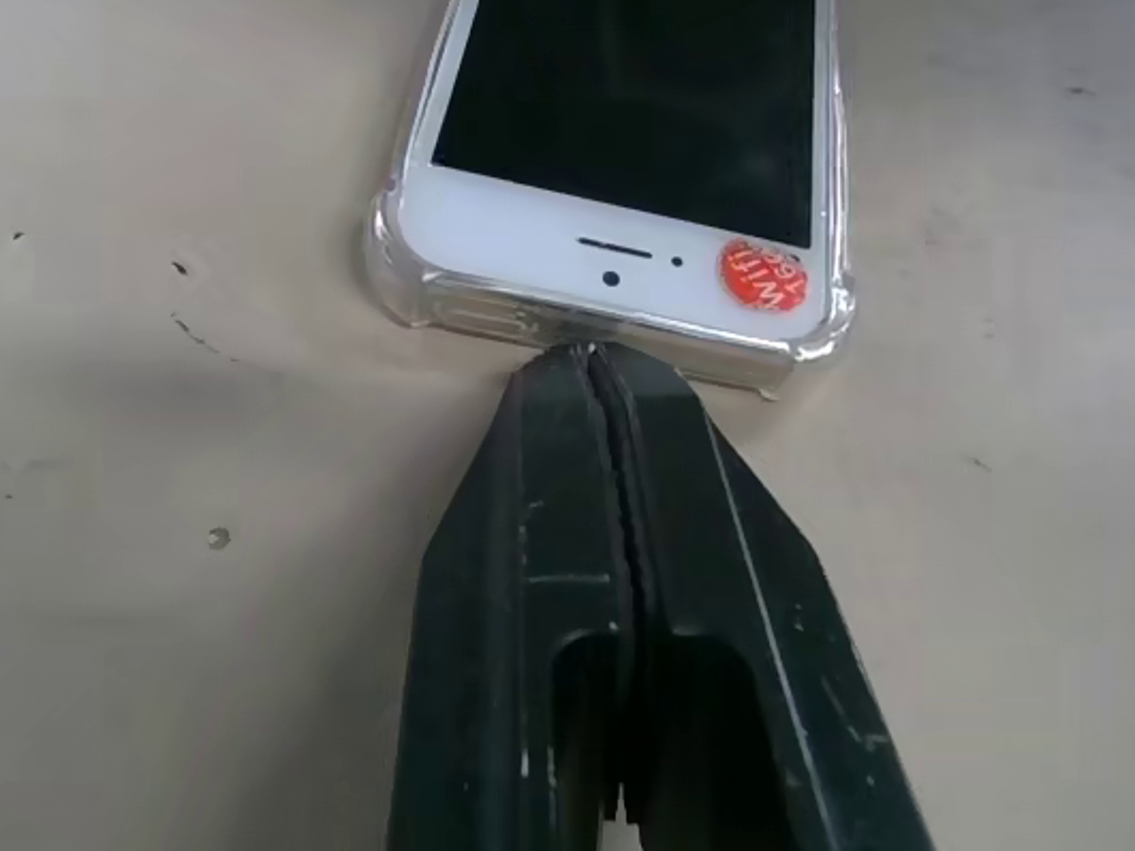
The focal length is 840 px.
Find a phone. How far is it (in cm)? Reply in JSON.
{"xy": [620, 167], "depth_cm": 11.2}
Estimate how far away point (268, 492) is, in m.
0.092
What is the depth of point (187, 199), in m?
0.110
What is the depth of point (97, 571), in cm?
8.7
